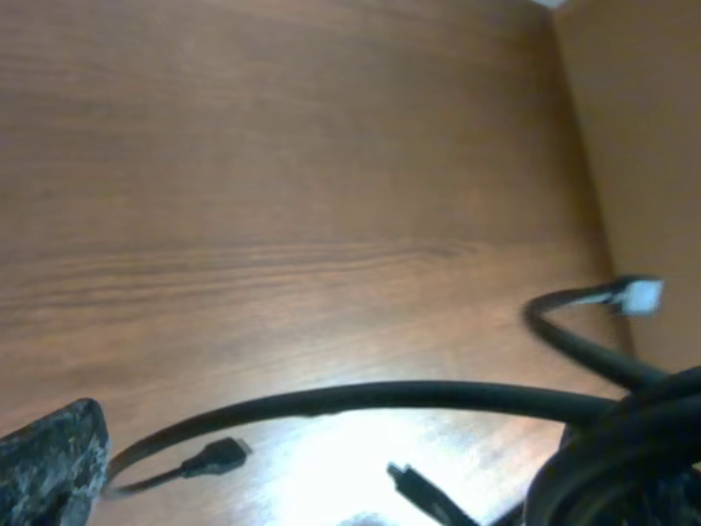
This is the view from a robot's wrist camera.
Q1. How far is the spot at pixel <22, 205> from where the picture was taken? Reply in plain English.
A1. The depth is 32.8 centimetres.

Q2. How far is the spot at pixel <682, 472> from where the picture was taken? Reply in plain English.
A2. The depth is 6.7 centimetres.

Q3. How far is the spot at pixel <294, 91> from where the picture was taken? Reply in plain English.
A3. The depth is 48.8 centimetres.

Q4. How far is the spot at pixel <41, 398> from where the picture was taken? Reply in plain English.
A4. The depth is 31.3 centimetres.

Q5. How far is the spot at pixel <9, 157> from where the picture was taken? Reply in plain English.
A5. The depth is 32.8 centimetres.

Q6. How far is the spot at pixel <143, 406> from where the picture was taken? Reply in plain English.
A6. The depth is 35.0 centimetres.

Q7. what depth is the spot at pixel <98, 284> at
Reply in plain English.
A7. Somewhere near 34.7 centimetres.

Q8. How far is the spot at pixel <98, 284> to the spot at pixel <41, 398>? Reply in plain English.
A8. Approximately 8.5 centimetres.

